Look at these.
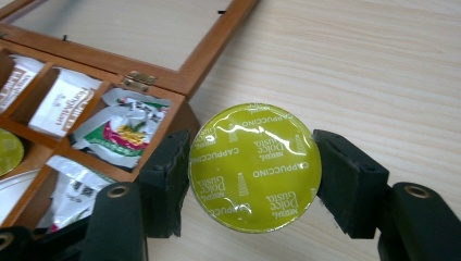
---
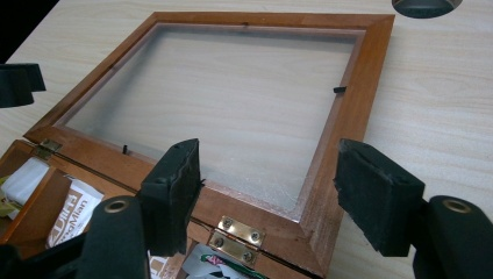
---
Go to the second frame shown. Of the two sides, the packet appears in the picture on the left.
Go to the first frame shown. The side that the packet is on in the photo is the left.
